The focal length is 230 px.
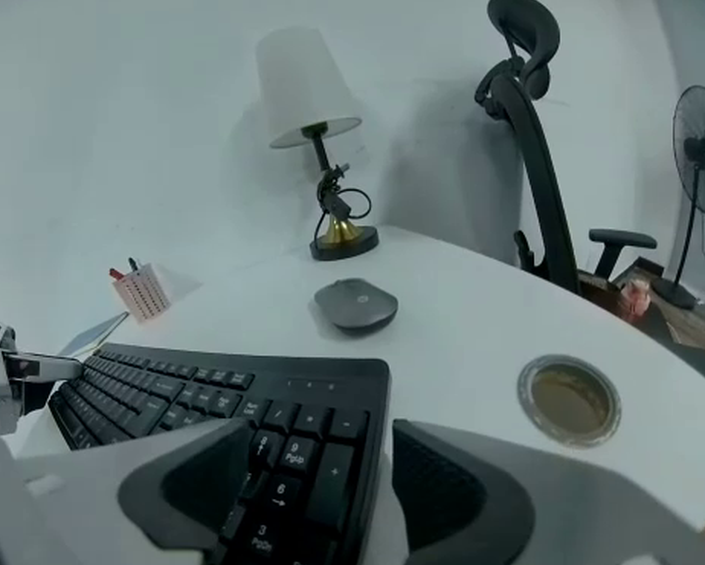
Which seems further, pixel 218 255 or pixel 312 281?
pixel 218 255

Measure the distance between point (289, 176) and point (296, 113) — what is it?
0.580 feet

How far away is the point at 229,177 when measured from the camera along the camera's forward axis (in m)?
0.417

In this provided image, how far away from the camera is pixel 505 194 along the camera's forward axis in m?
0.657

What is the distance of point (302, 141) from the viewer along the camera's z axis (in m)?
0.391

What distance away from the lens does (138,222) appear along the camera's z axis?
14.66 inches

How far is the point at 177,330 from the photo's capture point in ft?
0.915

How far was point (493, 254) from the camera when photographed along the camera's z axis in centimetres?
71.5

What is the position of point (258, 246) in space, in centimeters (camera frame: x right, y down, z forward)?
(-20.5, -8.3, 48.2)

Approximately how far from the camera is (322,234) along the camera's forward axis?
1.684 ft

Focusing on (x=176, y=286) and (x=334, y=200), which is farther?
(x=176, y=286)

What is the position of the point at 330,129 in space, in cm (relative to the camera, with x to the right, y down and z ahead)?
(-3.1, -26.8, 36.7)

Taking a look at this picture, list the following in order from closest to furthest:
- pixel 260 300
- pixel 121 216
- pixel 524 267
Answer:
pixel 260 300 < pixel 121 216 < pixel 524 267

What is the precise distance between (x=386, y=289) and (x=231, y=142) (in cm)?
42.5

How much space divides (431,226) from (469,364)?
514mm

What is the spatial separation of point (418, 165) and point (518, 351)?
516 millimetres

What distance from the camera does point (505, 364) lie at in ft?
0.471

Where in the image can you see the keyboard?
(196, 382)
